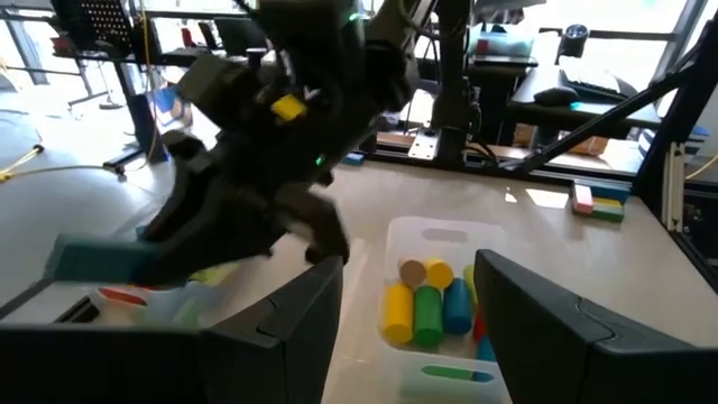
Prompt: Estimate the camera's range to point (x=275, y=174). (Unit: cm)
Response: That's 23.5 cm.

Prompt: What's the distance from my viewpoint to point (x=254, y=34)? (Unit: cm)
Response: Approximately 213.0 cm.

Prompt: I'd like the distance from the camera to point (x=66, y=93). (Unit: cm)
Response: It's 356.3 cm away.

Prompt: what is distance of point (x=125, y=357) to the camera
(Unit: cm)
Response: It's roughly 3.5 cm from the lens.

Prompt: How much distance separates the camera from point (x=94, y=303)? (Unit: cm)
Response: Roughly 37.4 cm.

